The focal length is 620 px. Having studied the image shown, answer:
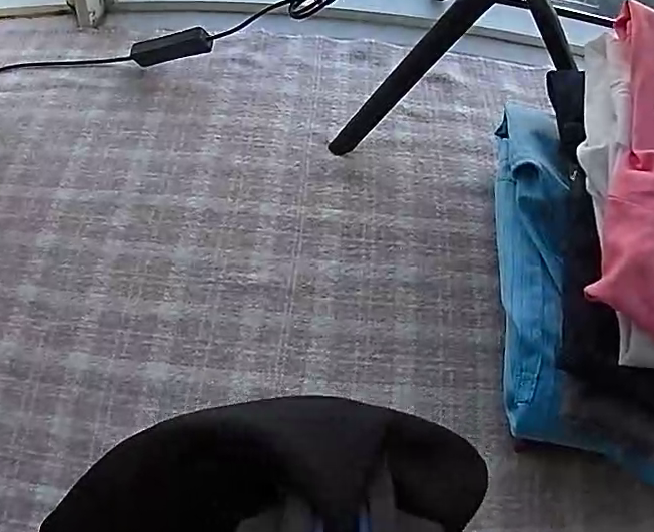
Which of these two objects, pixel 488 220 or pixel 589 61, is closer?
pixel 589 61

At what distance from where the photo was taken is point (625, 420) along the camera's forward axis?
0.248 metres

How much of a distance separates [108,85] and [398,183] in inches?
9.76

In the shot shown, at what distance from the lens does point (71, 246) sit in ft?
1.227

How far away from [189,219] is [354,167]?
0.119 meters

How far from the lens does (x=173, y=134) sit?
43.5 centimetres

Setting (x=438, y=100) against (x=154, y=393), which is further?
(x=438, y=100)

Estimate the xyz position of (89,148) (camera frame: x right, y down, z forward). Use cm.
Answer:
(-17.4, -8.7, 42.3)

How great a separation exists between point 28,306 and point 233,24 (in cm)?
31.0

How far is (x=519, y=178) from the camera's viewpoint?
342 mm

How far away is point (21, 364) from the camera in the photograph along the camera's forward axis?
1.073 ft

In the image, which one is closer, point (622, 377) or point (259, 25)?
point (622, 377)

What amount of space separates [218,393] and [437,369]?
0.403ft

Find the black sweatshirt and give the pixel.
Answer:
(260, 469)

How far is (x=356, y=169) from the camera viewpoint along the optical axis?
16.73 inches

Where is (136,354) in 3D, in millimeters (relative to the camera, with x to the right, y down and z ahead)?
(-108, 49, 336)

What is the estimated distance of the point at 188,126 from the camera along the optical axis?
1.445 ft

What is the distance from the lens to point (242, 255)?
1.239 feet
